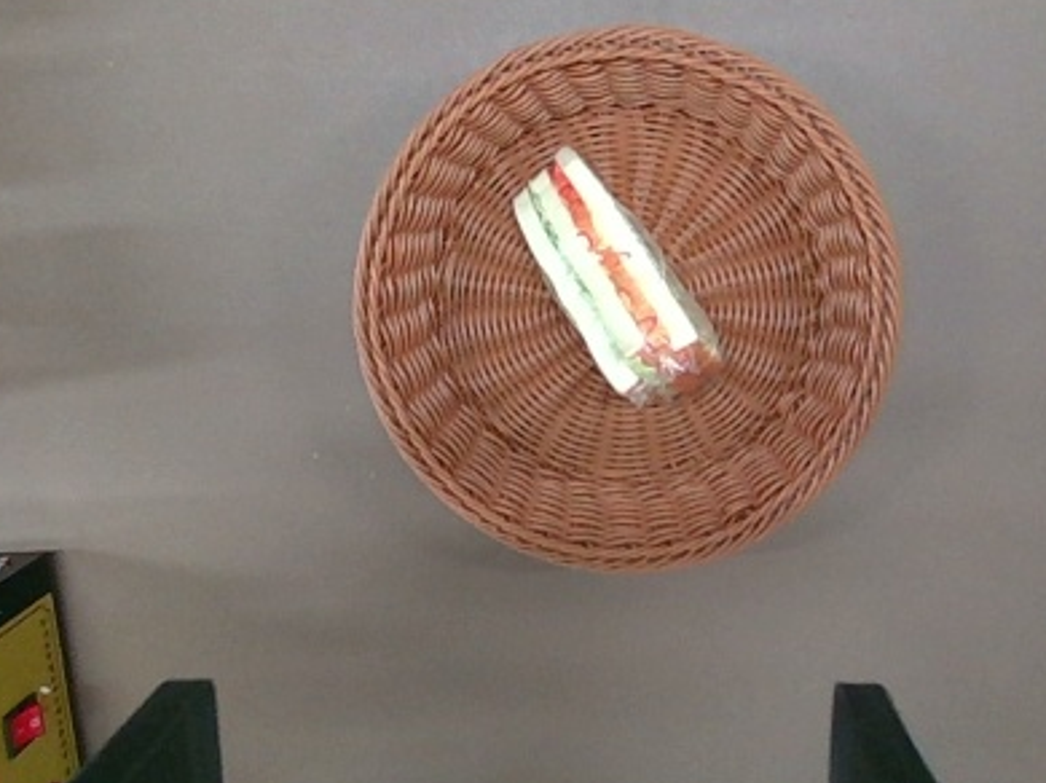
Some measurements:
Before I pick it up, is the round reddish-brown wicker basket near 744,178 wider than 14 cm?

Yes

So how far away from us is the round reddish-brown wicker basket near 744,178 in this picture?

584 mm

